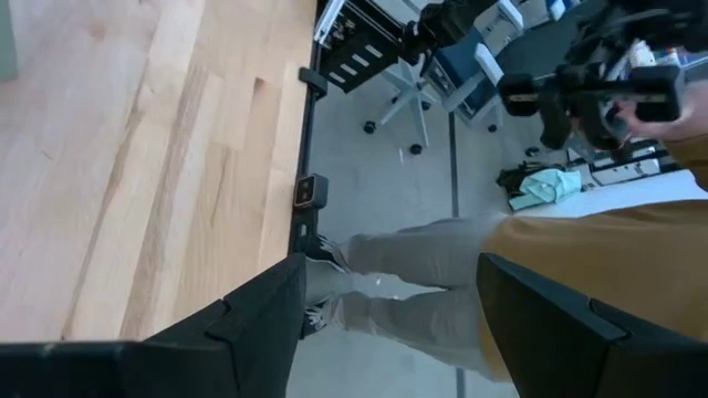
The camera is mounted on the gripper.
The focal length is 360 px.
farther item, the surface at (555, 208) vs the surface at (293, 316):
The surface at (555, 208)
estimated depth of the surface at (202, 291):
42.6 centimetres
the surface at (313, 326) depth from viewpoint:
144.2 centimetres
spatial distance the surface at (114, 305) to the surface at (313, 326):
114.9 centimetres
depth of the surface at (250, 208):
49.4 centimetres
